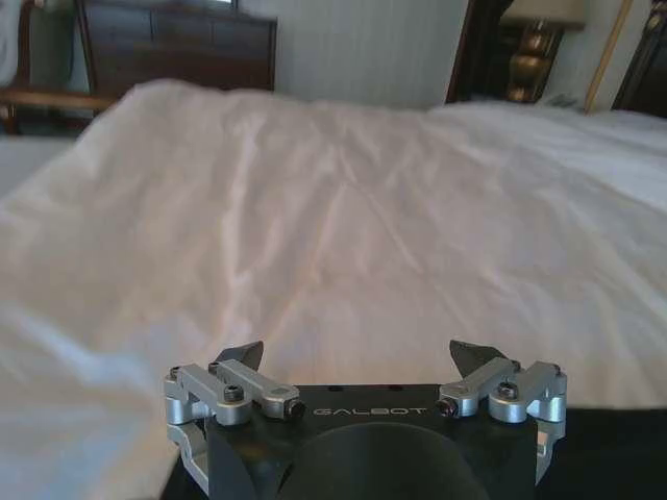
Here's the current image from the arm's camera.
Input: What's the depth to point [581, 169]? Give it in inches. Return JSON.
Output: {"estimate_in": 39.1}
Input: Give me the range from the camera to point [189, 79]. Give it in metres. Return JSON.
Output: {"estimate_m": 2.640}
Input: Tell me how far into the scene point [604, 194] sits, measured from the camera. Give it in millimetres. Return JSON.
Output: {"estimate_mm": 837}
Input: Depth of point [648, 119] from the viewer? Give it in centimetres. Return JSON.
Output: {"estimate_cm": 156.0}
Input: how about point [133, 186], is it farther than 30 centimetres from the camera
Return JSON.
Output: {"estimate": true}
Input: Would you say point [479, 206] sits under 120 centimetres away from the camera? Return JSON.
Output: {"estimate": true}
